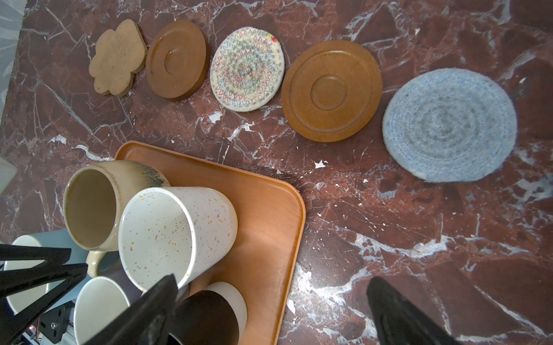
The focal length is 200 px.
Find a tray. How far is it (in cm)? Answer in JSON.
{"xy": [256, 266], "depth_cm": 24.3}
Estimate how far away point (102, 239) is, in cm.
22.2
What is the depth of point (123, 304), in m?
0.25
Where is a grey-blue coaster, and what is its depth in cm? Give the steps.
Pixel: (450, 121)
Edges: (448, 68), (451, 181)
Size in pixels = sqrt((451 - 448)**2 + (181 - 68)**2) = 113 px
True size ~ 10.4 cm
Distance from the camera = focal length * true size / size in pixels = 200 * 10.4 / 113 = 18.4 cm
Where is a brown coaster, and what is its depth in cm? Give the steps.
Pixel: (333, 79)
Edges: (332, 40), (332, 141)
Size in pixels = 141 - 40 = 101 px
True size ~ 10.8 cm
Distance from the camera = focal length * true size / size in pixels = 200 * 10.8 / 101 = 21.4 cm
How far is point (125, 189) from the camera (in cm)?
20.6
